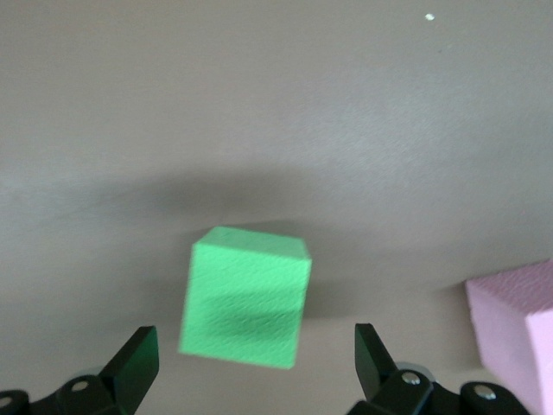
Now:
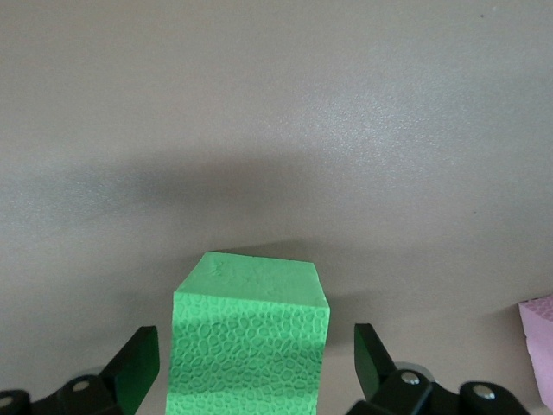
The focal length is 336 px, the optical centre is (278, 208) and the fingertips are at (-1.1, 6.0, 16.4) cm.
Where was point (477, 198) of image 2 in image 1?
[434, 192]
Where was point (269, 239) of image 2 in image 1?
[266, 219]
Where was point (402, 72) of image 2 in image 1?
[377, 90]
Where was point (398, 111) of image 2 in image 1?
[374, 121]
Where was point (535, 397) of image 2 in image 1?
[475, 360]
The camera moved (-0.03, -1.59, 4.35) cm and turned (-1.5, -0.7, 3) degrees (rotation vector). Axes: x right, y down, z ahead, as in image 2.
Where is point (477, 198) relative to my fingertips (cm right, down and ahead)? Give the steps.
Match in image 1: (434, 192)
Lens distortion: small
Without the rotation = (434, 192) rotated by (1.5, 0.7, -3) degrees = (438, 175)
Disparity in x = 438 - 477 = -39 px
Pixels from centre = 438 - 278 = 160 px
Depth = (focal length * move right - pixels from centre * move ahead) / disparity = (336 * (-0.03) - 160 * 4.35) / (-39) = (-10.08 - 696) / (-39) = -706.08 / (-39) = 18.1 cm
Right of the camera = (x - centre x) * depth / focal length = (477 - 278) * 18.1 / 336 = 10.7 cm
Down from the camera = (y - centre y) * depth / focal length = (198 - 208) * 18.1 / 336 = -0.5 cm
Offset = (right, down, depth) - fingertips = (10.7, -0.5, 18.1) - (-1.1, 6.0, 16.4) = (11.8, -6.5, 1.7) cm
Would the fingertips close on that exact spot? no
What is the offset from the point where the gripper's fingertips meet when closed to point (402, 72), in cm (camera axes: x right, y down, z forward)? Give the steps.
Match in image 1: (377, 90)
Lens distortion: small
Without the rotation = (377, 90) rotated by (1.5, 0.7, -3) degrees = (376, 74)
Disparity in x = 376 - 402 = -26 px
Pixels from centre = 376 - 278 = 98 px
Depth = (focal length * move right - pixels from centre * move ahead) / disparity = (336 * (-0.03) - 98 * 4.35) / (-26) = (-10.08 - 426.3) / (-26) = -436.38 / (-26) = 16.8 cm
Right of the camera = (x - centre x) * depth / focal length = (402 - 278) * 16.8 / 336 = 6.2 cm
Down from the camera = (y - centre y) * depth / focal length = (72 - 208) * 16.8 / 336 = -6.8 cm
Offset = (right, down, depth) - fingertips = (6.2, -6.8, 16.8) - (-1.1, 6.0, 16.4) = (7.3, -12.8, 0.4) cm
Would the fingertips close on that exact spot? no
